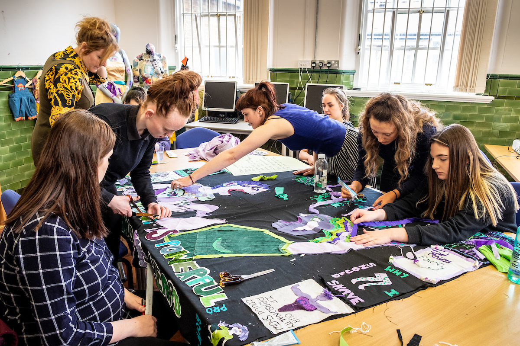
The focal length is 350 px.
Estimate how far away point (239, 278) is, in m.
1.08
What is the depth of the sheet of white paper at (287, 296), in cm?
95.1
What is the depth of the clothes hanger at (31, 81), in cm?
370.1
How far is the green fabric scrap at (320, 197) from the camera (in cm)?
182.5
